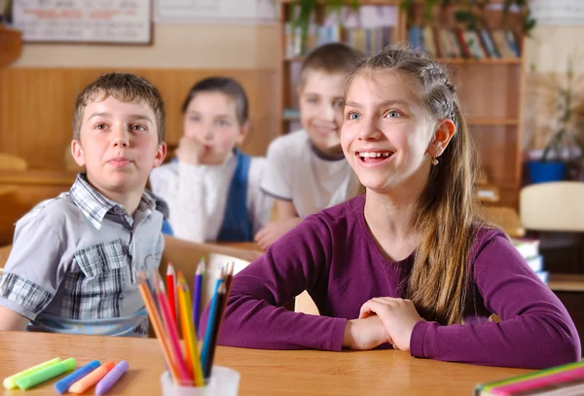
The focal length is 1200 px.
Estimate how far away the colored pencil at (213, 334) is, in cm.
115.0
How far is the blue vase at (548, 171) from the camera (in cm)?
555.5
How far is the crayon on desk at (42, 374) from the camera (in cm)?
133.2
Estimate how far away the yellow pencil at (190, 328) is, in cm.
112.1
